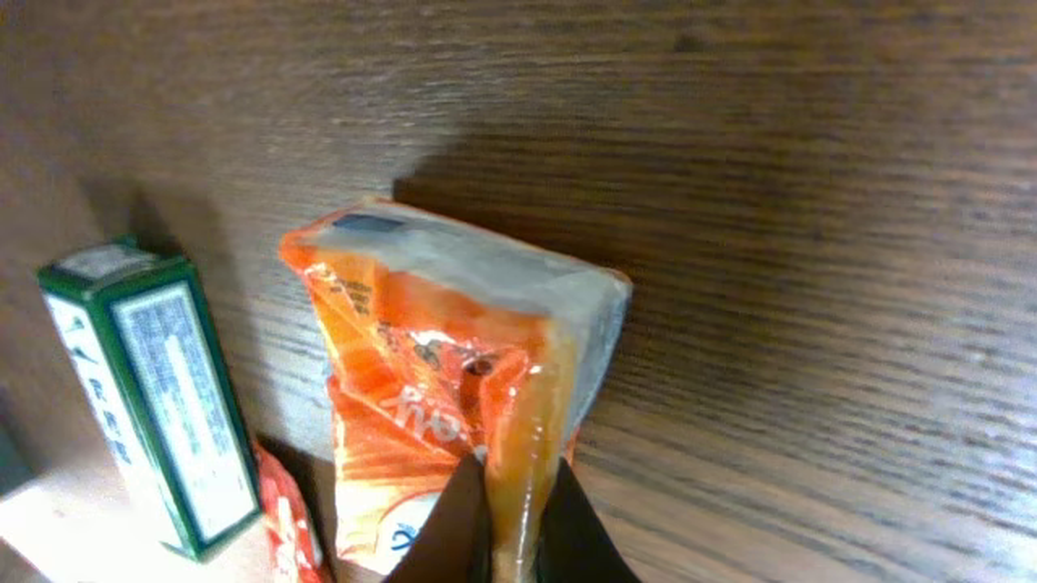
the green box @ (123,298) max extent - 98 mm
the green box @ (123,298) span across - 38 mm
